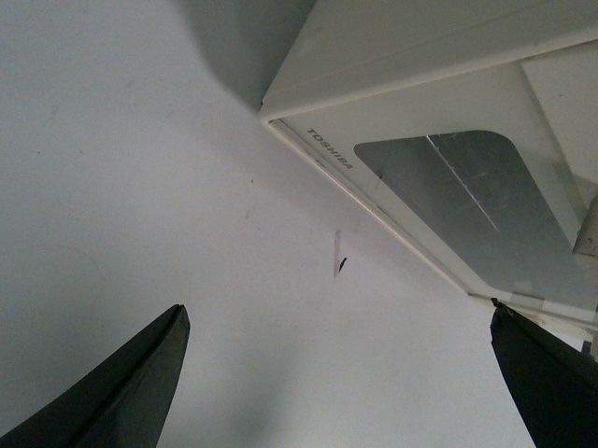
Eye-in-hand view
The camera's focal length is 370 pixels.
For the surface at x=536, y=42 and the surface at x=59, y=371, whose distance to the camera is larger? Answer in a sentence. Answer: The surface at x=59, y=371 is more distant.
Is the surface at x=589, y=111 further back in the scene than the surface at x=153, y=77? True or false? Answer: false
Is the surface at x=576, y=196 more distant from the camera than 40cm? True or false? Answer: false
Distance from the surface at x=153, y=77 to the surface at x=589, y=111? Tell me briefly. Answer: Around 20.5cm, point to point.
Depth of the surface at x=100, y=318 from the viewer? Tell me briefly. Answer: Roughly 20.5cm from the viewpoint.
is the surface at x=525, y=399 further away than 20cm from cam
True or false? Answer: false
